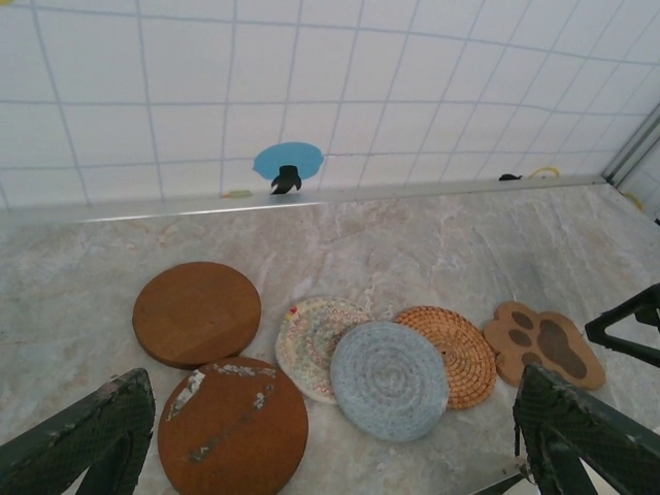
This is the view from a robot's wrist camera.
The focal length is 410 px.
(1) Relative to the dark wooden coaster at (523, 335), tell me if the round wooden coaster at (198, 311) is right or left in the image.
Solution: left
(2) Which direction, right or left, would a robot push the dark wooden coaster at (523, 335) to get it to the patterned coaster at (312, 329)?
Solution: left
